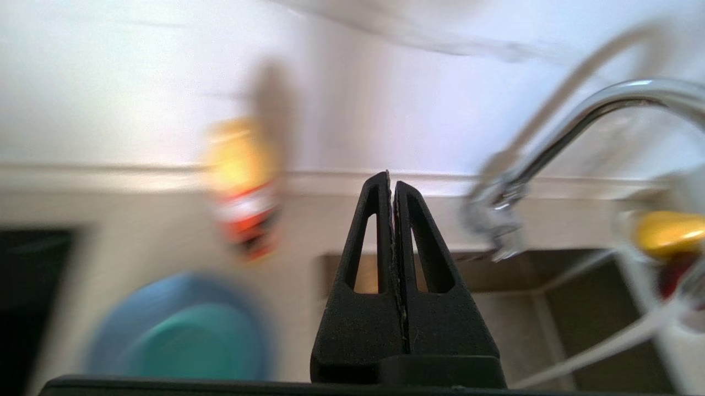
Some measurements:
What's the straight distance from the teal bowl seen at (198, 341) over to the spot at pixel (336, 25)?
Options: 16.8 cm | 36.7 cm
36.7 cm
Checking: how far is the teal bowl seen at (198, 341) from my camera right now?
Options: 40.3 cm | 7.4 cm | 22.9 cm | 13.0 cm
40.3 cm
Given 40 cm, is the spot at pixel (336, 25) nearer the camera than that?
Options: Yes | No
Yes
Find which of the spot at pixel (91, 213) and the spot at pixel (561, 235) lies farther from the camera.
Options: the spot at pixel (91, 213) | the spot at pixel (561, 235)
the spot at pixel (561, 235)
Is the distance from the camera to the spot at pixel (113, 237) smaller than the distance from the camera to the spot at pixel (325, 48)?
Options: No | Yes
No
Does the spot at pixel (178, 279) sit beyond the 20 cm mark from the camera?
Options: No | Yes
Yes
Is the spot at pixel (55, 366) in excess of 20 cm from the lens?
Options: No | Yes
Yes
